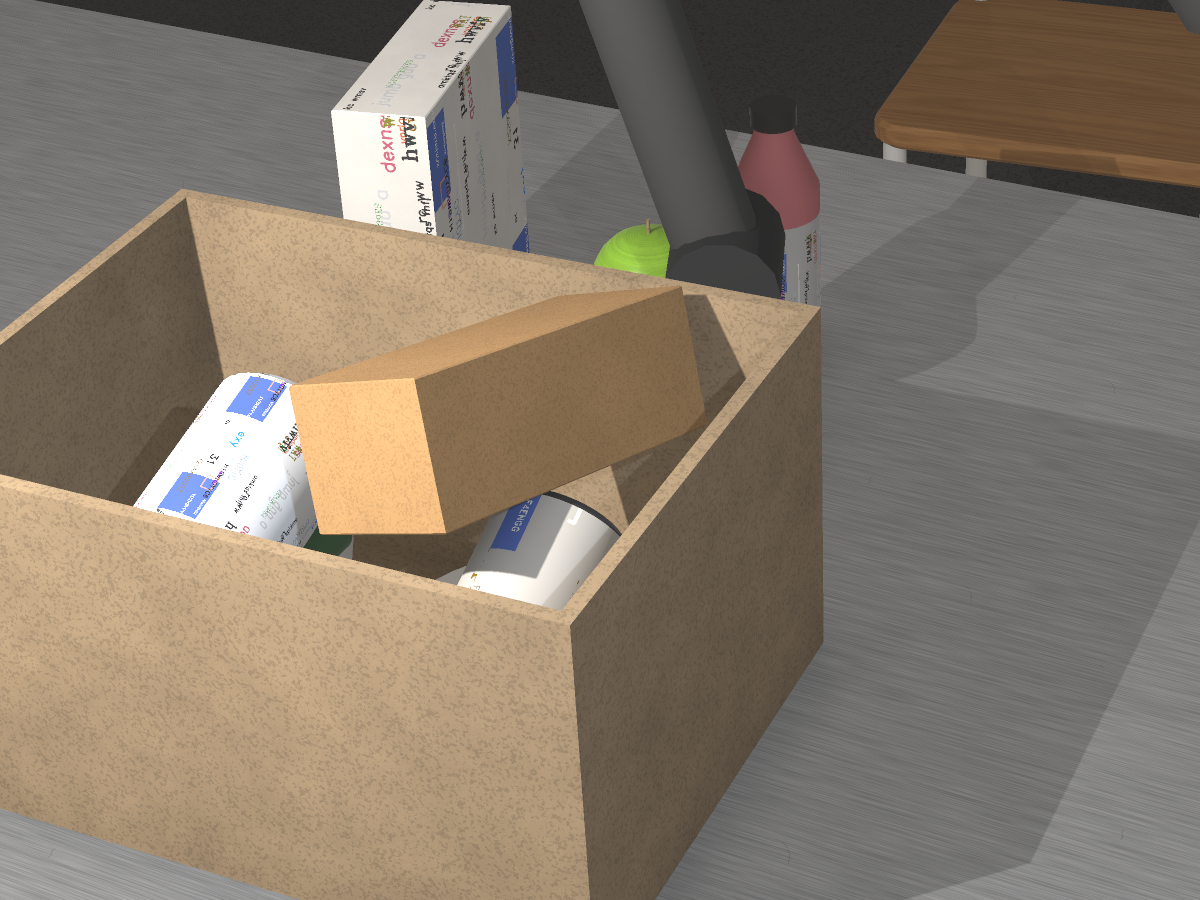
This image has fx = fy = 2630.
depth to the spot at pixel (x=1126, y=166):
3.01 m
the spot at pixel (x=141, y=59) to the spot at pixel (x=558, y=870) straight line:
1.18 m
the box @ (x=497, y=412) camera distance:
1.28 m
